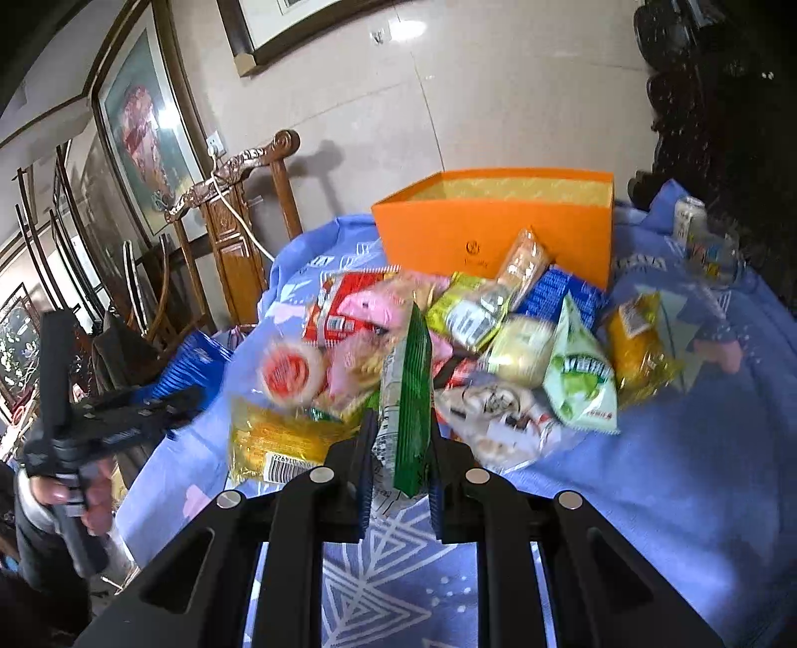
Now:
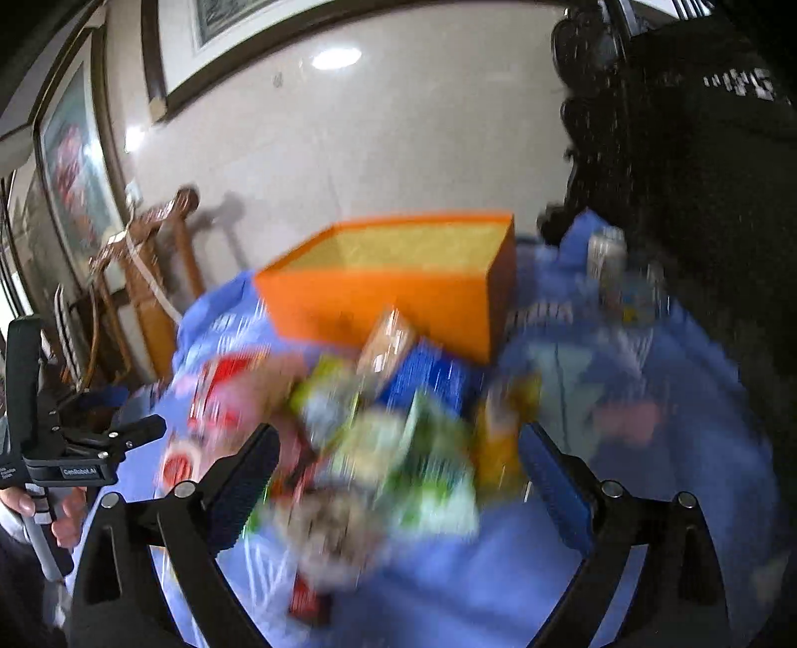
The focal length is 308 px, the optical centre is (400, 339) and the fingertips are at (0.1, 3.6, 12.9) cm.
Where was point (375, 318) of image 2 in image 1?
[505, 244]
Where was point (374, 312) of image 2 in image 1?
[505, 238]
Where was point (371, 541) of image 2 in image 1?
[544, 420]
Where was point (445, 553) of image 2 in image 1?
[592, 448]
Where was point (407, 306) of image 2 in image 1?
[539, 232]
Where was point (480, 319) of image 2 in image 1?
[604, 247]
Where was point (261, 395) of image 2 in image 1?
[400, 303]
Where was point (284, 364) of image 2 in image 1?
[420, 278]
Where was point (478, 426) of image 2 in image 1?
[612, 337]
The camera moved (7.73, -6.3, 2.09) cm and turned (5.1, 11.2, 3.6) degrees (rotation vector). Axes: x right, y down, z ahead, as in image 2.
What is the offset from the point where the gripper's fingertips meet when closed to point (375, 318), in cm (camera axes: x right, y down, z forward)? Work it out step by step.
In image 1: (505, 244)
Lens distortion: too large to triangulate
Depth by eye ≈ 34.5 cm
Right of the camera = (x − centre x) × depth ÷ focal length = (375 − 400) × 34.5 ÷ 308 = -2.8 cm
Down from the camera = (y − centre y) × depth ÷ focal length = (318 − 339) × 34.5 ÷ 308 = -2.4 cm
From the fingertips = (right, down, depth) − fingertips = (-2.8, -2.4, 34.5) − (0.1, 3.6, 12.9) = (-2.9, -6.0, 21.6) cm
Is that point where the fingertips would close? no
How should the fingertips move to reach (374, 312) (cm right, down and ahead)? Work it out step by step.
In image 1: (505, 238)
Lens distortion: too large to triangulate
Depth by eye ≈ 34.0 cm
Right of the camera = (x − centre x) × depth ÷ focal length = (374 − 400) × 34.0 ÷ 308 = -2.9 cm
Down from the camera = (y − centre y) × depth ÷ focal length = (312 − 339) × 34.0 ÷ 308 = -3.0 cm
From the fingertips = (right, down, depth) − fingertips = (-2.9, -3.0, 34.0) − (0.1, 3.6, 12.9) = (-3.0, -6.6, 21.1) cm
Is that point where the fingertips would close? no
